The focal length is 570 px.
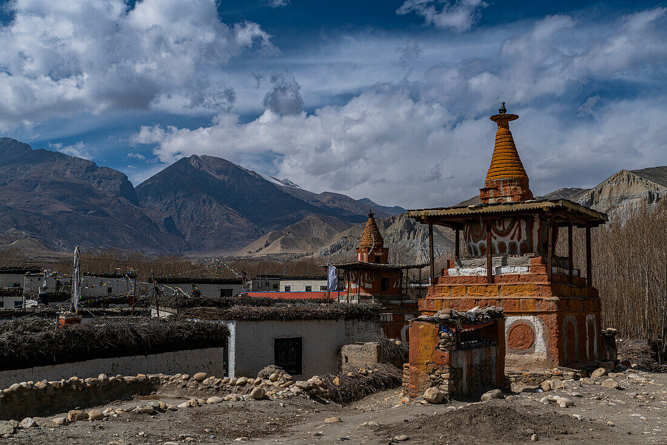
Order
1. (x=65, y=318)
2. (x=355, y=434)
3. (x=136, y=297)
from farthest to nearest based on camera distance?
(x=136, y=297) > (x=65, y=318) > (x=355, y=434)

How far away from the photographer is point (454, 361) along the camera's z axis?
1275cm

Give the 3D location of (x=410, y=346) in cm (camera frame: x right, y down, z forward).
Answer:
(178, 287, 1320)

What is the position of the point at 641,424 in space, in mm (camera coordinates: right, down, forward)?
(5579, 3661, 10312)

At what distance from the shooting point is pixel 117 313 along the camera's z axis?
26.6 m

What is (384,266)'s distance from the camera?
30188mm

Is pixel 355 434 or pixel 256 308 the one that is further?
pixel 256 308

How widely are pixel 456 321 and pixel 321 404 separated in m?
3.98

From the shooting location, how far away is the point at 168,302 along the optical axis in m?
24.9

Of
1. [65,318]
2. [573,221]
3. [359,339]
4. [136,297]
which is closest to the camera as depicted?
[65,318]

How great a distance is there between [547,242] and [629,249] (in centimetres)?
2070

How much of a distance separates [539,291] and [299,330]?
349 inches

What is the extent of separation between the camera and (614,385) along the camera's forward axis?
1406 centimetres

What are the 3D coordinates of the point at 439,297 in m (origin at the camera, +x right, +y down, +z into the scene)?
(3.40, 2.39, 18.27)

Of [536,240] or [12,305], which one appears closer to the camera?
[536,240]

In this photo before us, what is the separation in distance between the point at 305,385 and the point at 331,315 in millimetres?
7830

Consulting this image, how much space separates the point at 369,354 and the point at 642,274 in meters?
22.6

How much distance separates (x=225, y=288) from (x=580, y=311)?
117 ft

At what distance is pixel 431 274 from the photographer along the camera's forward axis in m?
19.4

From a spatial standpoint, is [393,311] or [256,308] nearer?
[256,308]

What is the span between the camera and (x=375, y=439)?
31.3 ft

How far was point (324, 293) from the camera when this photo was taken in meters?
37.9

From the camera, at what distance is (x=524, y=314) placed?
1636 cm
